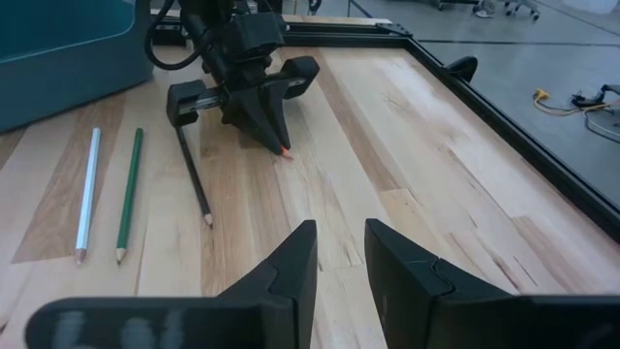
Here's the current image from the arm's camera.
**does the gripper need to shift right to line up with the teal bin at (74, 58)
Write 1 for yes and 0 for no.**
0

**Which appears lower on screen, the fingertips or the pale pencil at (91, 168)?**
The fingertips

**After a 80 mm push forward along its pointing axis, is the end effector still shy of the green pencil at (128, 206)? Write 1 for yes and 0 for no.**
1

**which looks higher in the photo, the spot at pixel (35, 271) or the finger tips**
The finger tips

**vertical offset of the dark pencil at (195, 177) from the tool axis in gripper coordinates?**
Down by 55 mm

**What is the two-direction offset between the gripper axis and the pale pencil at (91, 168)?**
Left by 226 mm, down by 44 mm

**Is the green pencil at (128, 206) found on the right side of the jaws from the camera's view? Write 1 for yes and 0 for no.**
0

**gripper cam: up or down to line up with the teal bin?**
Up

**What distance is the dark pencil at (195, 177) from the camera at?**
312 mm

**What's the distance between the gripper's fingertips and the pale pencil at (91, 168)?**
300 mm

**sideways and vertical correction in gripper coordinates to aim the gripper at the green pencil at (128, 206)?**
Left by 173 mm, down by 67 mm

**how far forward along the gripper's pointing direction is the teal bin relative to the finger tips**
261 mm

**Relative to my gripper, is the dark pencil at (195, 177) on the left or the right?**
Left

